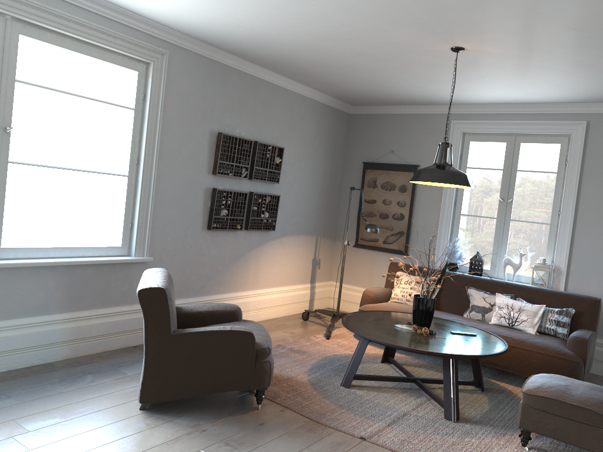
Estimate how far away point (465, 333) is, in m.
4.236
